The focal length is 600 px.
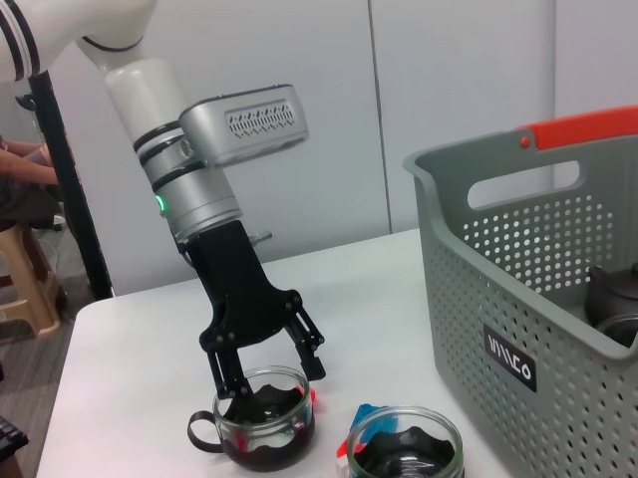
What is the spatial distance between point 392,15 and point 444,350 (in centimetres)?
45.6

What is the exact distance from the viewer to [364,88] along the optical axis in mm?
782

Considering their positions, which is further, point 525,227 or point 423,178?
point 525,227

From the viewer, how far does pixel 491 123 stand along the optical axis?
836 mm

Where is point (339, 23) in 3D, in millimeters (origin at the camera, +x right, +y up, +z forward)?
(18, 270, 746)

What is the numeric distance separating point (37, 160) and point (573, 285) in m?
1.987

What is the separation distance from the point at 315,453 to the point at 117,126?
47.5 cm

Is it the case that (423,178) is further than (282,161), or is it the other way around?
(282,161)

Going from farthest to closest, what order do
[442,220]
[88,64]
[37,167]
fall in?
[37,167] > [88,64] > [442,220]

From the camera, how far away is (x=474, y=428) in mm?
467

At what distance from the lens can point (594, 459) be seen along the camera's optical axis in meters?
0.318

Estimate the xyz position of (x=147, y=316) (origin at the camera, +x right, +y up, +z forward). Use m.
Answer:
(-0.210, -0.087, 0.718)

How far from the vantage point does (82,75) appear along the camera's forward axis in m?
0.709

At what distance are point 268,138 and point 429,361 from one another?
10.22 inches

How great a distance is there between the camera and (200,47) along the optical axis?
722 millimetres

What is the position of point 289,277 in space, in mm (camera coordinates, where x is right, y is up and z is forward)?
(-44, -44, 761)

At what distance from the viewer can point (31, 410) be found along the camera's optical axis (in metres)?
1.778

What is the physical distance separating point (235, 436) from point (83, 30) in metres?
0.317

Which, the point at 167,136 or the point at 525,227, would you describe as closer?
the point at 167,136

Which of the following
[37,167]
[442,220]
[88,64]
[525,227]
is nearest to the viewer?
[442,220]

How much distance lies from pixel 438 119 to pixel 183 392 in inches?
19.28

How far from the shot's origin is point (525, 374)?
1.180 ft

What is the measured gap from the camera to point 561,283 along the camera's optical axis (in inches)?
23.00
